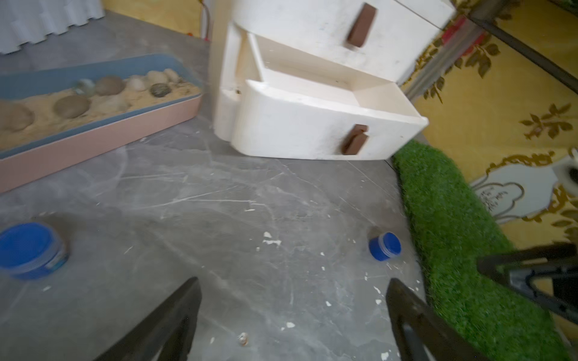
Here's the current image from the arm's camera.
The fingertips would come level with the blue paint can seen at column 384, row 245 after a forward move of 15.9 centimeters.
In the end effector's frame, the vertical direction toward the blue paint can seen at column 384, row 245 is down.
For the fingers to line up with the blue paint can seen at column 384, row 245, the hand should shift 13.7 centimeters right.
